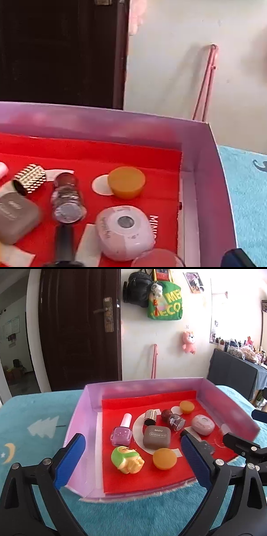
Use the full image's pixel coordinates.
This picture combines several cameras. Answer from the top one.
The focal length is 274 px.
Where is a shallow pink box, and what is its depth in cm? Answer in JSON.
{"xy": [218, 184], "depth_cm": 20.7}
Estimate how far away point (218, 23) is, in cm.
94.9
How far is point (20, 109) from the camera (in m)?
0.304
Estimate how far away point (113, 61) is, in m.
0.872
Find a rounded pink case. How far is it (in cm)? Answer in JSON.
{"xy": [125, 232], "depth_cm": 20.7}
